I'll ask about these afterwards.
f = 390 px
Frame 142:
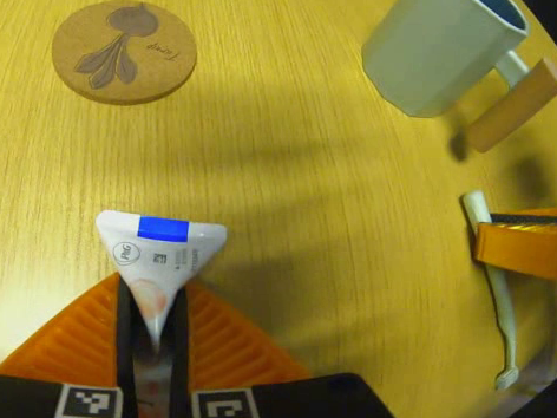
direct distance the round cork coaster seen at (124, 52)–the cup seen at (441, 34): 0.177 m
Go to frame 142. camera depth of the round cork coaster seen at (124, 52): 0.170 m
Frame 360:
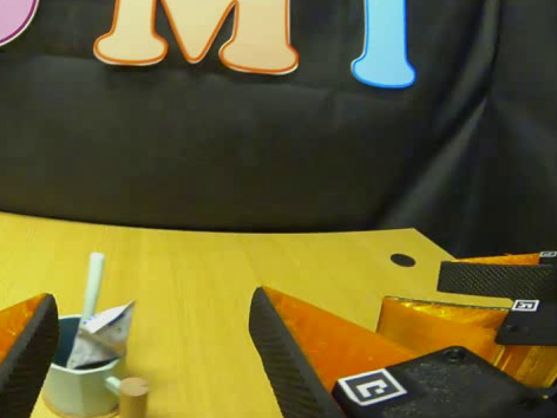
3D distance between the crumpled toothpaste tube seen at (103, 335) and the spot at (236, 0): 0.558 m
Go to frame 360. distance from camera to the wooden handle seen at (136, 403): 0.232 m
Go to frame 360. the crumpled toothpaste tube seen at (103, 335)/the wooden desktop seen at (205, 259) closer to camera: the crumpled toothpaste tube
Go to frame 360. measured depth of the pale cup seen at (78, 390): 0.238 m
